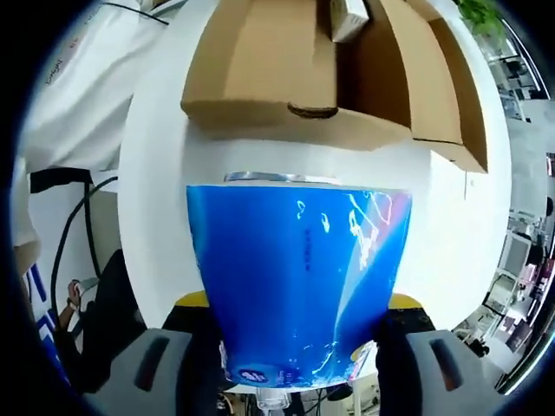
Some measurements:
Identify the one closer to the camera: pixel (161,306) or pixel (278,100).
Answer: pixel (278,100)
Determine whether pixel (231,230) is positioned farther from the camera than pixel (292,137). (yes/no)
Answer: no
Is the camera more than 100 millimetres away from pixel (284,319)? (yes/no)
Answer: no
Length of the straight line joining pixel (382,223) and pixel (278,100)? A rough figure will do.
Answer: 77 millimetres
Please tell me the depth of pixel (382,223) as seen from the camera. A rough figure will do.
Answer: 64 millimetres
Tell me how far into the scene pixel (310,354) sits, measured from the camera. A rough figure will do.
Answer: 63 millimetres
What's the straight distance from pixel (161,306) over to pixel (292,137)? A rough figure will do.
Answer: 274 millimetres
